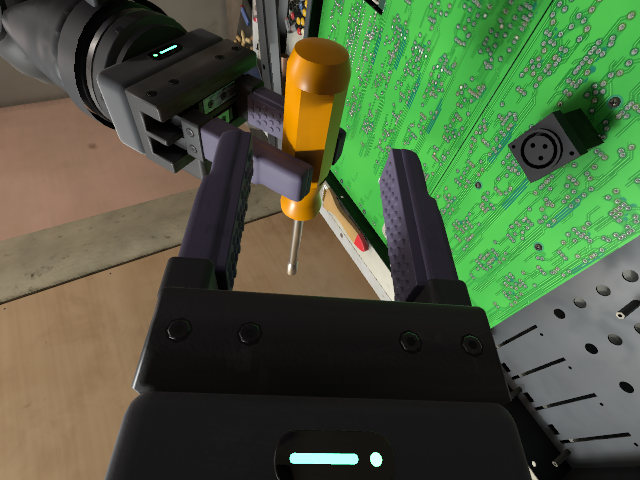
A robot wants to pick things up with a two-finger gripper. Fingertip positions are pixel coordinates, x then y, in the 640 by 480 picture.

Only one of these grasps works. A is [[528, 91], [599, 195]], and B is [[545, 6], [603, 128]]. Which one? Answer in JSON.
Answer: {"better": "A", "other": "finger_hits_object"}

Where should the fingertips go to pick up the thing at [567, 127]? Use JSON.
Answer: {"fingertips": [[538, 105], [586, 179]]}

